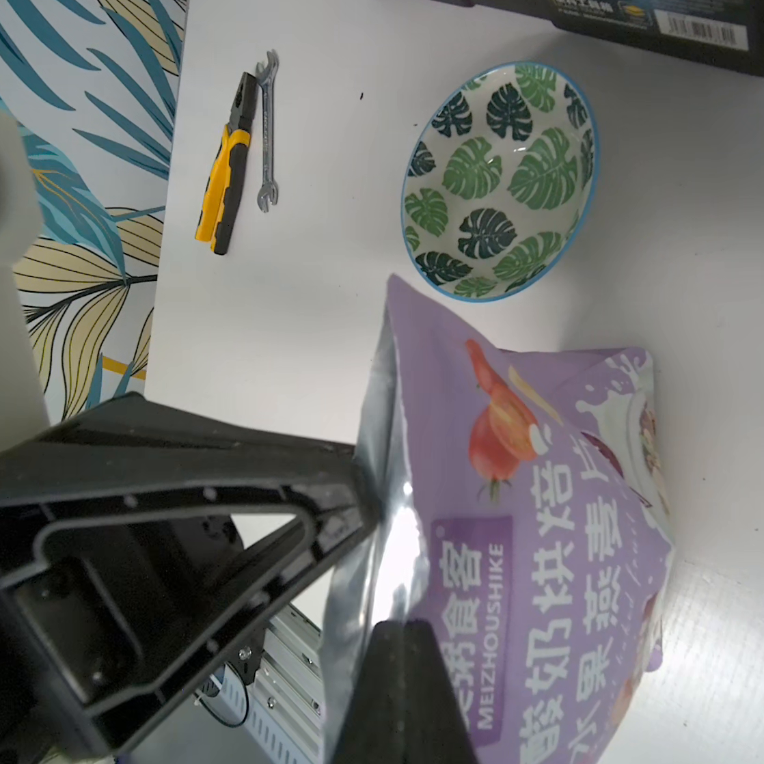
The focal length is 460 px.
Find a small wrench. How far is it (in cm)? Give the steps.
Location: (268, 133)
Opposite edges: (267, 52), (267, 211)
Size in the image = 211 - 52 = 159 px
Actual size ≈ 15.6 cm
Distance = focal length × actual size / size in the image = 460 × 15.6 / 159 = 45.1 cm
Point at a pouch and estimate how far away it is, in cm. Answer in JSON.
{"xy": [549, 545], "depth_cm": 12.4}
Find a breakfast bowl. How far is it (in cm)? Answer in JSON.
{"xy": [500, 183], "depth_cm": 30.5}
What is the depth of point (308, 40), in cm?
43.9
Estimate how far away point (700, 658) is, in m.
0.243
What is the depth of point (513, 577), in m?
0.114
